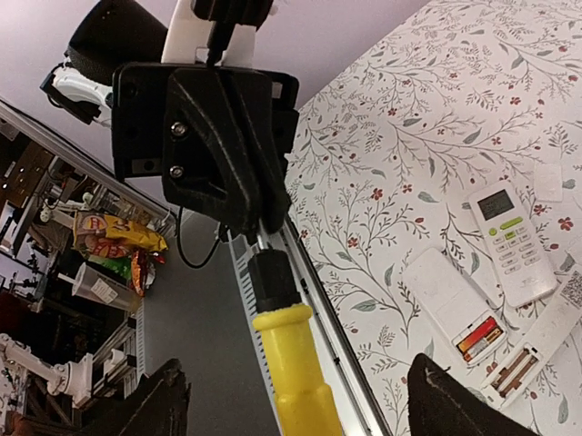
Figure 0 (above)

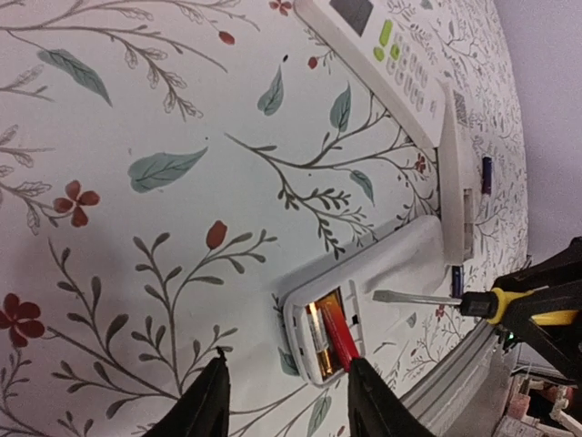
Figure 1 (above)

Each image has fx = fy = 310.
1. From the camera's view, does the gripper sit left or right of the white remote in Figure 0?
left
